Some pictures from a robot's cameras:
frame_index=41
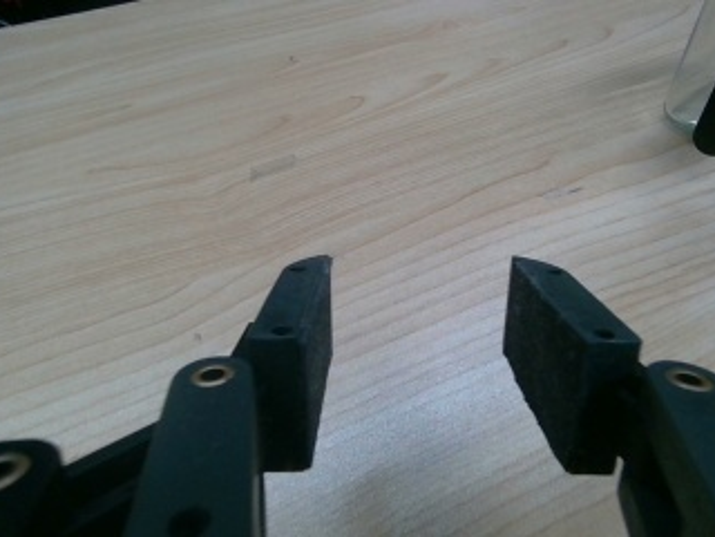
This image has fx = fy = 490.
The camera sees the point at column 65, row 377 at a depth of 6 inches.
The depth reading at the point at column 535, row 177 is 8 inches.
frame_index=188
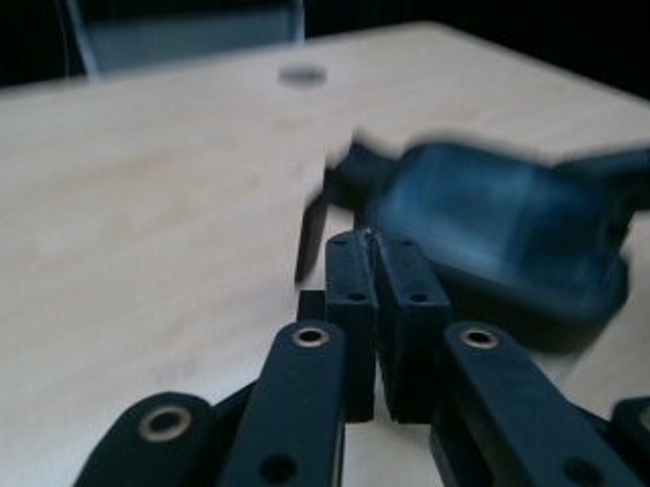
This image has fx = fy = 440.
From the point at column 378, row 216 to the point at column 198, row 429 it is 3 inches.
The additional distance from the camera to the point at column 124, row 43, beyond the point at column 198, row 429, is 54 inches.
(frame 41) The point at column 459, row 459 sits 5 inches from the camera.
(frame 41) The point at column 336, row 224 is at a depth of 8 inches.
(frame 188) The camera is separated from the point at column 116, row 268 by 9 inches.
